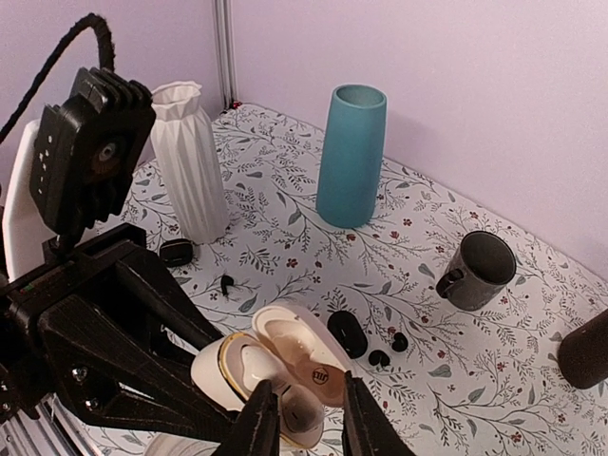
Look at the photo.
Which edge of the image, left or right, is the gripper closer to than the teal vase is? left
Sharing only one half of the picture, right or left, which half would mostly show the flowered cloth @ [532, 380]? right
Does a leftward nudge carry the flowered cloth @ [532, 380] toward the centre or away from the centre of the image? toward the centre
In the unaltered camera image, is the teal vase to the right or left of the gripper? right
